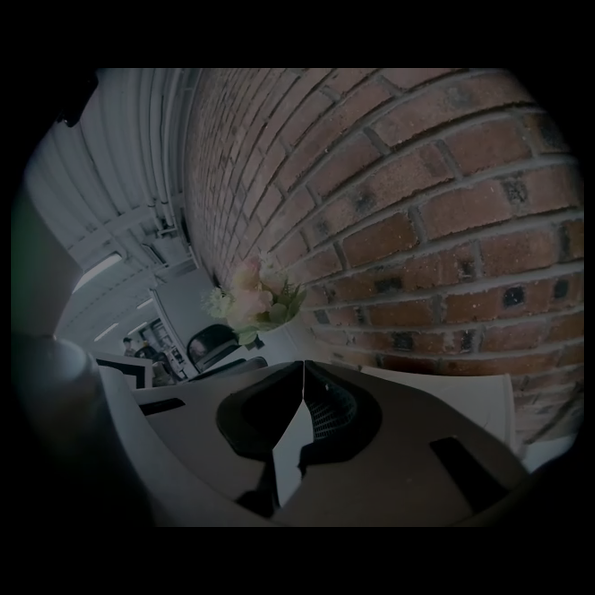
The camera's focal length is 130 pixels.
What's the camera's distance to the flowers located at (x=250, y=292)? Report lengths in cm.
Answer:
16.7
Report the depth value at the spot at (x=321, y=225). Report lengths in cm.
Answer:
21.0
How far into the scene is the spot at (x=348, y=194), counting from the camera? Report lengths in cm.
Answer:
15.5
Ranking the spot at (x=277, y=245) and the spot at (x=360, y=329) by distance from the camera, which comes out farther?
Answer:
spot at (x=277, y=245)
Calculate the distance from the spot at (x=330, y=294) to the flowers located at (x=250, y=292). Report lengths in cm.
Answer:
16.1
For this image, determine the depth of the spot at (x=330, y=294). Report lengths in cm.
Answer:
27.0
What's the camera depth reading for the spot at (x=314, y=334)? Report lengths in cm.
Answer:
38.4
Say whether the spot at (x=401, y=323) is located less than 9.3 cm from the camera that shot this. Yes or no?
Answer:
No.
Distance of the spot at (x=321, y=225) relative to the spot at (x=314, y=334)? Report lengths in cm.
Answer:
28.8
